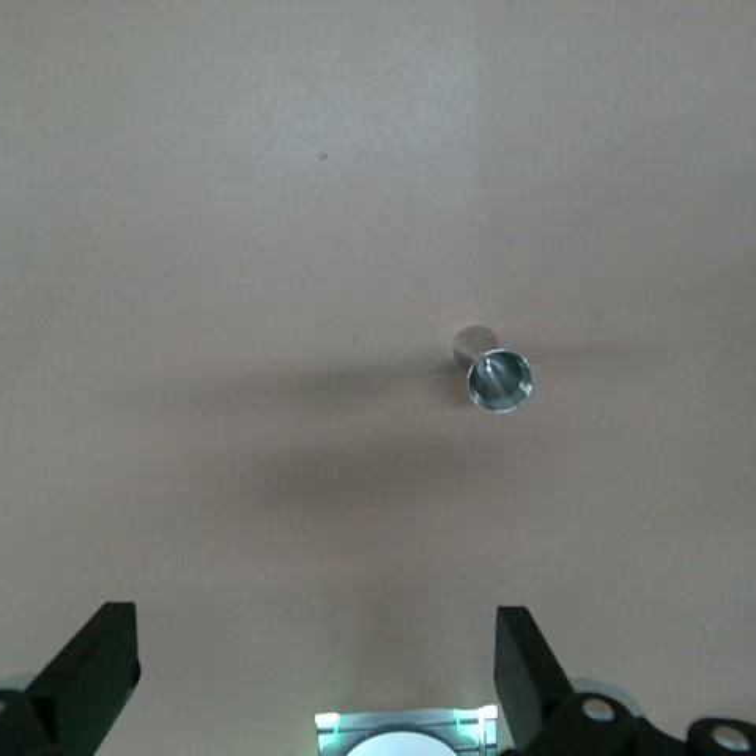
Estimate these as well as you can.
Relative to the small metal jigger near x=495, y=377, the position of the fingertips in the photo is lower.
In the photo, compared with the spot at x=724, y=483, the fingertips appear lower.
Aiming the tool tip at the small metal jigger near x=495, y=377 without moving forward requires 11.5cm right and 4.1cm up.
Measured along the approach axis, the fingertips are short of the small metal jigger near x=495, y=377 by 30.8cm.
